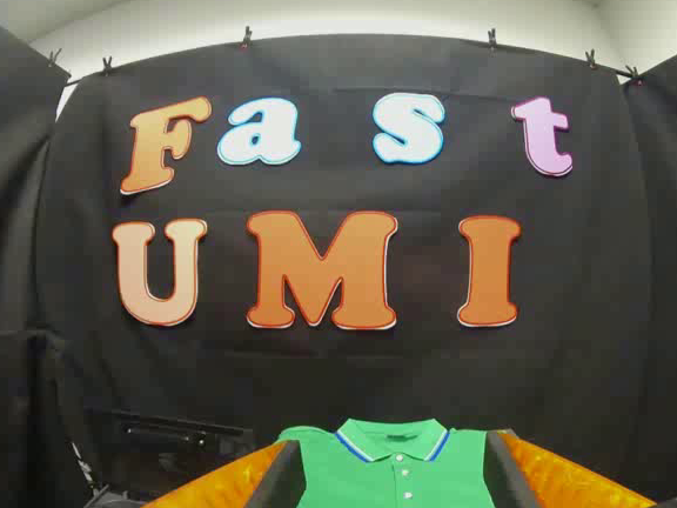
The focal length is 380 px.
How far away from the viewer does the blue-and-white trimmed collar at pixel [369, 446] sit? Roughly 49.4 cm.
I'd like the distance from the camera to the black cloth wall at pixel [337, 369]. Roughly 94.5 cm.
Check whether the distance from the camera to point [143, 472] is below 100 cm. Yes.
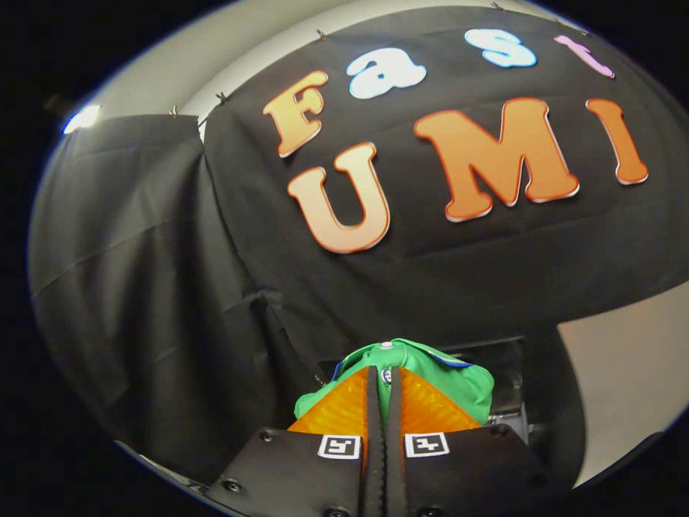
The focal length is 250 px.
How far away from the viewer does point [303, 204] sit? Roughly 76.8 cm.
I'd like the distance from the camera to point [524, 159]. Roughly 43.5 cm.
Check whether the distance from the camera to point [468, 160] is below 30 cm. No.
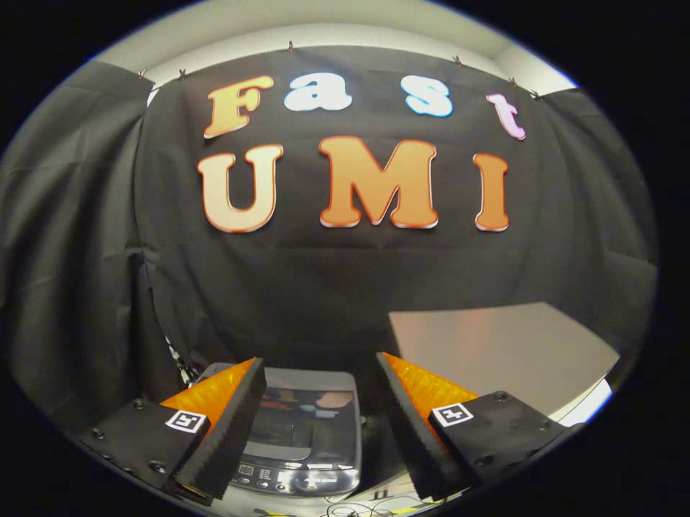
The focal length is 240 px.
How far away from the viewer does point [258, 299] sit? Roughly 74.4 cm.
I'd like the distance from the camera to point [215, 306]. Roughly 75.4 cm.
Check whether the distance from the camera to point [169, 203] is below 40 cm. No.
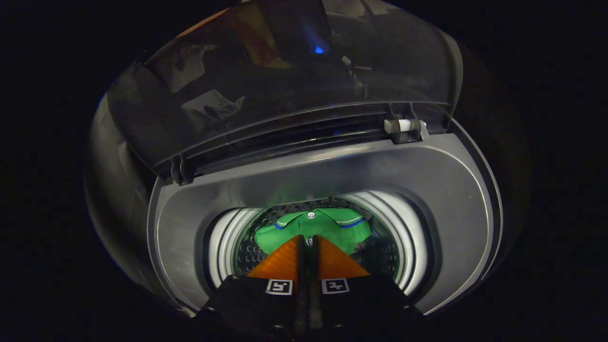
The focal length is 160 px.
How far away from the viewer does the white pin at pixel [403, 125] sit? Roughly 9.8 cm.
I'd like the distance from the camera to the washing machine at pixel [332, 175]. Roughly 11.9 cm.
Check whether the distance from the camera to point [372, 175] is below 8 cm. No.
